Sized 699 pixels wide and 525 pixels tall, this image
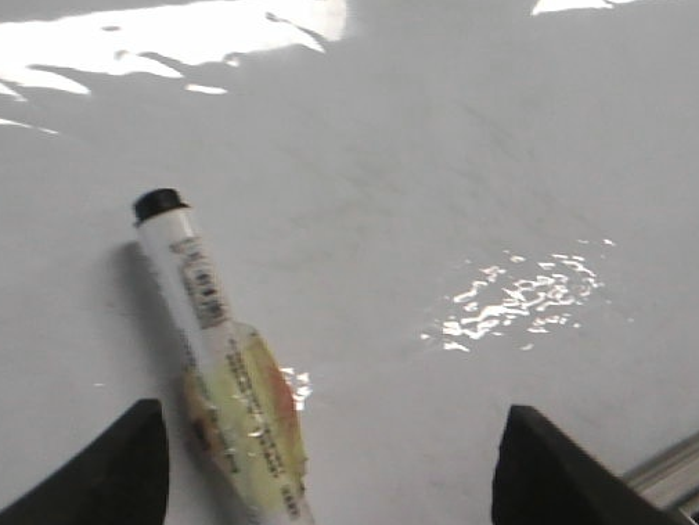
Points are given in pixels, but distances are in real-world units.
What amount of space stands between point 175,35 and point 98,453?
6.39 inches

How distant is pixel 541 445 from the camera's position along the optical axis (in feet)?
0.32

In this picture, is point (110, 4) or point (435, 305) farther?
point (435, 305)

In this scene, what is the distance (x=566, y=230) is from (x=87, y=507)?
0.23 meters

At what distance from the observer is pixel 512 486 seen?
0.11 m

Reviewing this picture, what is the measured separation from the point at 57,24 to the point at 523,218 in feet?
0.58

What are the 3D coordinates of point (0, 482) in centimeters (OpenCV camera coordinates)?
(-9.1, 5.8, 17.9)

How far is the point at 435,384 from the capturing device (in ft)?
0.79

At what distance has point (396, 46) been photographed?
0.26 meters

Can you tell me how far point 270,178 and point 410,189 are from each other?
0.176 feet

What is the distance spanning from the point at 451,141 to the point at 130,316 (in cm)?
13.5

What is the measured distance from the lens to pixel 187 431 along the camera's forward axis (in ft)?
0.66

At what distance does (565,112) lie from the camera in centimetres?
28.7

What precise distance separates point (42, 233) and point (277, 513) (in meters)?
0.10

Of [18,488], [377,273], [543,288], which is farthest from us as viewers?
[543,288]

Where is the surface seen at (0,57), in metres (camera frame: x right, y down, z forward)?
(-0.100, -0.059, 0.195)

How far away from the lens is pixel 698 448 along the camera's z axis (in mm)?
285

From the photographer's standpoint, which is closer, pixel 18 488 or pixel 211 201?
pixel 18 488

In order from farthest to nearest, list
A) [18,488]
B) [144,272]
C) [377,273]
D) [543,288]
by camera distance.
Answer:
[543,288]
[377,273]
[144,272]
[18,488]

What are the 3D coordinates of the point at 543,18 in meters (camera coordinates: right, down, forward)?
(0.082, -0.103, 0.291)

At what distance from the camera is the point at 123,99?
208mm

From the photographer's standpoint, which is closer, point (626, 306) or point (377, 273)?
point (377, 273)

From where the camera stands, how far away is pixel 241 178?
0.22 meters
